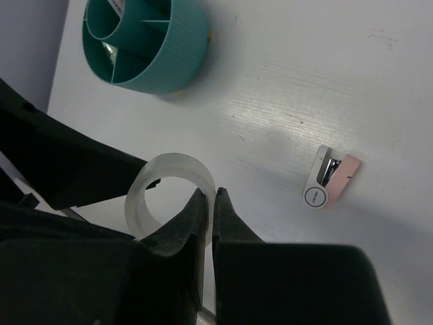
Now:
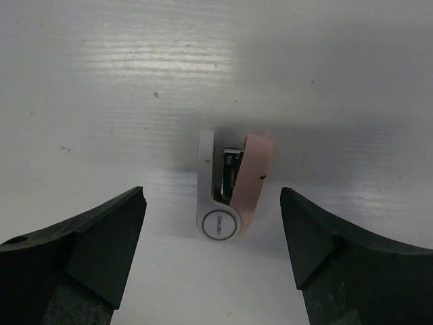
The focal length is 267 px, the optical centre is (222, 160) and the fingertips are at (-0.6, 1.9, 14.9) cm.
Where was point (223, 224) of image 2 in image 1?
[317, 197]
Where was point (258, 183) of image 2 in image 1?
[345, 179]
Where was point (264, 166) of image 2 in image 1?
[352, 171]
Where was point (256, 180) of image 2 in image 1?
[345, 178]
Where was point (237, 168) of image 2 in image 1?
[335, 169]
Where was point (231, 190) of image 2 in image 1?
[328, 180]
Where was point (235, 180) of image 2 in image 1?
[331, 175]
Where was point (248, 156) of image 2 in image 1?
[344, 164]
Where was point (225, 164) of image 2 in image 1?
[329, 165]
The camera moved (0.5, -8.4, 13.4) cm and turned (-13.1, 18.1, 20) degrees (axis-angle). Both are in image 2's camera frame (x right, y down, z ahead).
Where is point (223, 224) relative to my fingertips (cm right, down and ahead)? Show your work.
In image 1: (317, 197)
Lens distortion: small
Corrected for the turn = (317, 197) rotated by (13.1, -18.1, -20) degrees = (227, 117)
Shift in y = 117 - 224 = -107 px
Pixels from centre = 117 - 160 = -43 px
Depth = (focal length * move down - pixels from centre * move ahead) / shift = (267 * (-8.4) - (-43) * 13.4) / (-107) = (-2242.8 - (-576.2)) / (-107) = -1666.6 / (-107) = 15.6 cm
Right of the camera = (x - centre x) * depth / focal length = (223 - 222) * 15.6 / 267 = 0.1 cm
Down from the camera = (y - centre y) * depth / focal length = (224 - 160) * 15.6 / 267 = 3.7 cm
From the fingertips = (right, down, depth) - fingertips = (0.1, 3.7, 15.6) - (-0.6, 1.9, 14.9) = (0.7, 1.8, 0.7) cm
Between the fingers? maybe
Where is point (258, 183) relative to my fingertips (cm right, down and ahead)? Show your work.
In image 1: (345, 179)
Lens distortion: small
Corrected for the turn = (345, 179) rotated by (13.1, -18.1, -20) degrees = (245, 93)
Shift in y = 93 - 183 = -90 px
Pixels from centre = 93 - 160 = -67 px
Depth = (focal length * move down - pixels from centre * move ahead) / shift = (267 * (-8.4) - (-67) * 13.4) / (-90) = (-2242.8 - (-897.8)) / (-90) = -1345 / (-90) = 14.9 cm
Right of the camera = (x - centre x) * depth / focal length = (258 - 222) * 14.9 / 267 = 2.0 cm
Down from the camera = (y - centre y) * depth / focal length = (183 - 160) * 14.9 / 267 = 1.3 cm
From the fingertips = (right, down, depth) - fingertips = (2.0, 1.3, 14.9) - (-0.6, 1.9, 14.9) = (2.6, -0.6, 0.0) cm
Between the fingers? maybe
